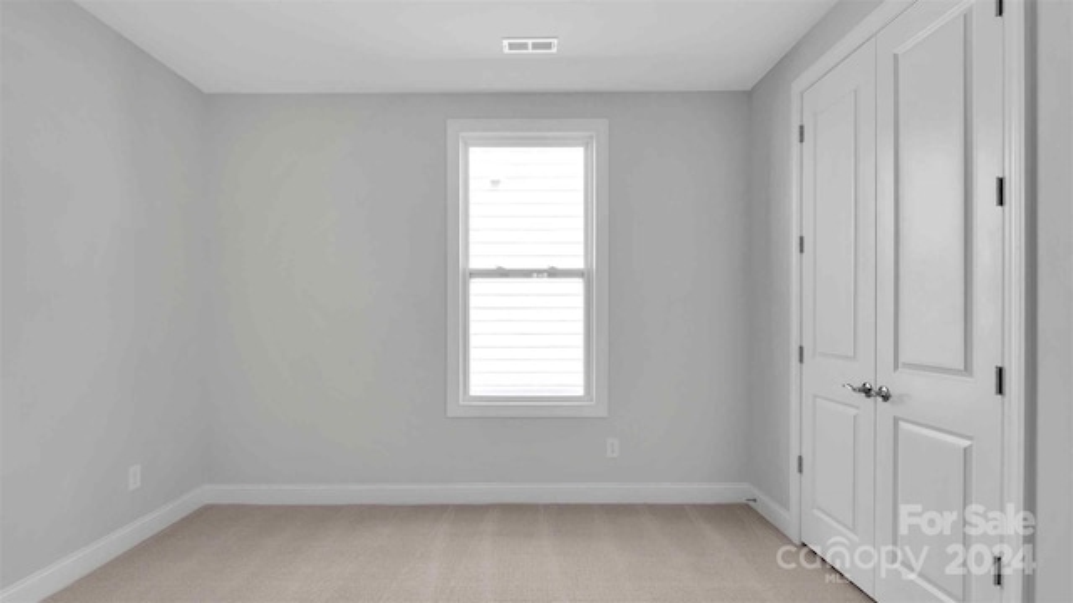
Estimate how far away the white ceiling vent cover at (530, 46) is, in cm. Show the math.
Opposite edges: (501, 45), (558, 45)
Physical size ≈ 30.5 cm
Size in pixels = 558 - 501 = 57 px
Focal length ≈ 660 px
Distance from the camera = focal length × physical size / size in pixels = 660 × 30.5 / 57 = 353.2 cm
